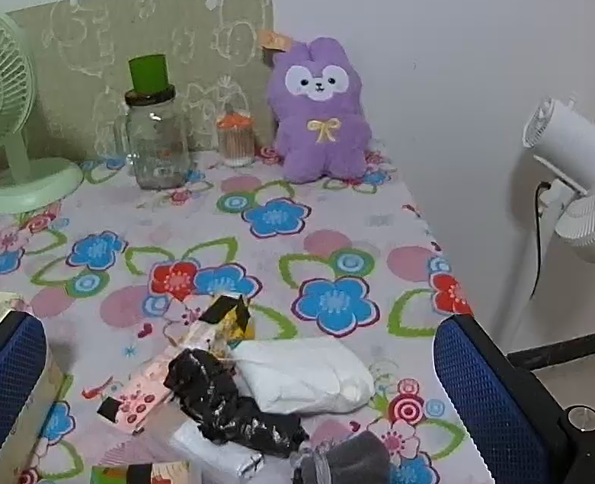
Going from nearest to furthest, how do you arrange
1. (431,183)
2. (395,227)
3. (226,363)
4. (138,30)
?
1. (226,363)
2. (395,227)
3. (138,30)
4. (431,183)

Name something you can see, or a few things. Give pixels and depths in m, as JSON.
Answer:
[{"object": "pink pack", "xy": [140, 393], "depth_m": 0.332}, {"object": "black bag", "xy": [228, 412], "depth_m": 0.291}, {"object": "grey pouch", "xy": [346, 477], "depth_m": 0.252}]

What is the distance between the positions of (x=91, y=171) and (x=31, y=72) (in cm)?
23.5

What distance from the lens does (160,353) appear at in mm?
385

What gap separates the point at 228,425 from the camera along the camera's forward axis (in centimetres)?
28.7

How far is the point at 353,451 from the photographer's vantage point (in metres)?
0.267

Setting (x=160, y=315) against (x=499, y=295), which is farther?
(x=499, y=295)

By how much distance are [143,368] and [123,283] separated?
0.127m

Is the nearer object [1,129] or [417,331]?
[417,331]

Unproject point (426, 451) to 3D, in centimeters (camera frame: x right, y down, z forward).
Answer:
(9.2, 14.7, 29.8)

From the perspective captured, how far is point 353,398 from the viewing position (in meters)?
0.316

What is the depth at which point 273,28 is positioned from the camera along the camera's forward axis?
0.669m

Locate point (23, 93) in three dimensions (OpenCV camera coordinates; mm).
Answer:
(-348, -184, 504)

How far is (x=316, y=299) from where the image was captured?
44.1cm

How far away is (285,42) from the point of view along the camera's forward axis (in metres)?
0.664

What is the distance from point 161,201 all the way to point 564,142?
0.599m

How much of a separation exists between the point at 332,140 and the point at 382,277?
234 mm

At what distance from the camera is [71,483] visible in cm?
27.2
